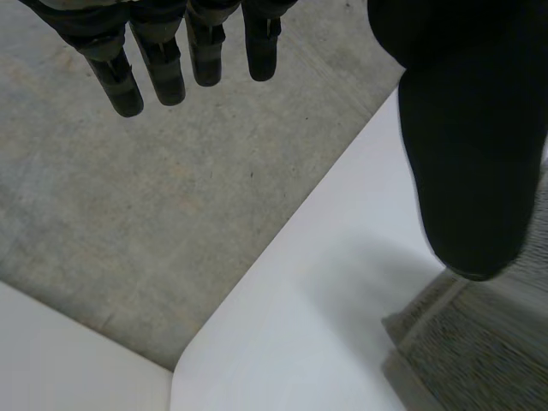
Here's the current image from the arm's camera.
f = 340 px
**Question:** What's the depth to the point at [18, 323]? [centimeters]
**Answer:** Roughly 45.7 centimeters.

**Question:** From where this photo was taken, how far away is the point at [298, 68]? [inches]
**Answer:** It's roughly 21.2 inches from the lens.

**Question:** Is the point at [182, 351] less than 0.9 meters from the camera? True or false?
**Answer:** true

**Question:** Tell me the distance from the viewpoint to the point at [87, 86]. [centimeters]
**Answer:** 48.0 centimeters or so.

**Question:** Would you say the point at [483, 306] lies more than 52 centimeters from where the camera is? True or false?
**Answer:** false

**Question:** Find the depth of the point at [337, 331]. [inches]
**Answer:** Maybe 13.0 inches.

